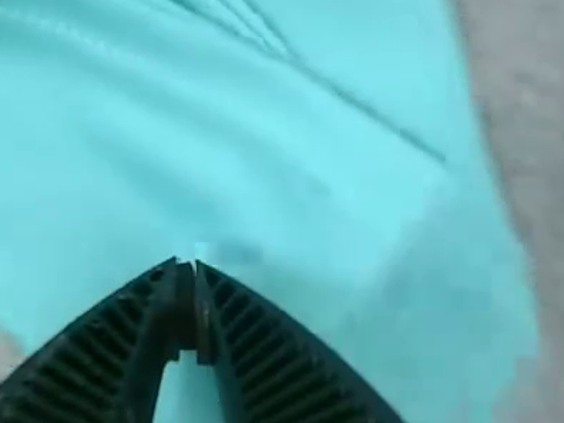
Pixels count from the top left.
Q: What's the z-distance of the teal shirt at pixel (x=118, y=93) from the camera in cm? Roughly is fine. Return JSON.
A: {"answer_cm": 14}
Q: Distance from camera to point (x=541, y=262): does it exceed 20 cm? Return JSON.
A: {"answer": false}
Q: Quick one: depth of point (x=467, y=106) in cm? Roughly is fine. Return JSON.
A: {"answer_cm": 15}
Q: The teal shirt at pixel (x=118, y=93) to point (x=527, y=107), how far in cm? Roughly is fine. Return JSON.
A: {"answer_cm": 9}
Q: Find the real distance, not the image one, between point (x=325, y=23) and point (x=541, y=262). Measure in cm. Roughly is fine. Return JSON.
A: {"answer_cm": 8}
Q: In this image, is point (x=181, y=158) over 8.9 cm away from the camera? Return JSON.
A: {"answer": true}
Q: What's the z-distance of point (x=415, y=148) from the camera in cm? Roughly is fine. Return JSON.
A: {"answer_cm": 15}
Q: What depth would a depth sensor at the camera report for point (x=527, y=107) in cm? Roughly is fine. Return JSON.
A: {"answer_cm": 15}
